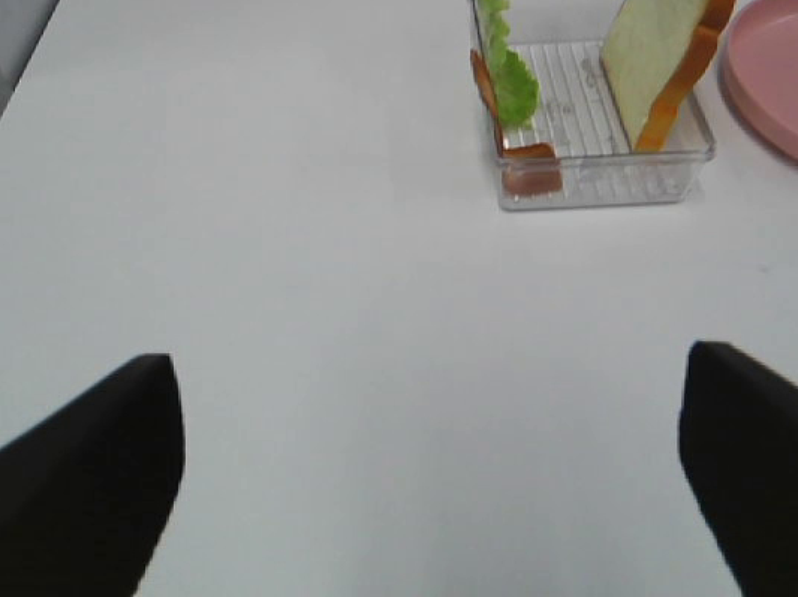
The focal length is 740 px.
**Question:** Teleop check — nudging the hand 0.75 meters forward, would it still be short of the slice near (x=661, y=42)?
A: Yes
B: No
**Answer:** B

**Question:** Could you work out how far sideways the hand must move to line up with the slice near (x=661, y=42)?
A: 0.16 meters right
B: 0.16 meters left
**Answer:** A

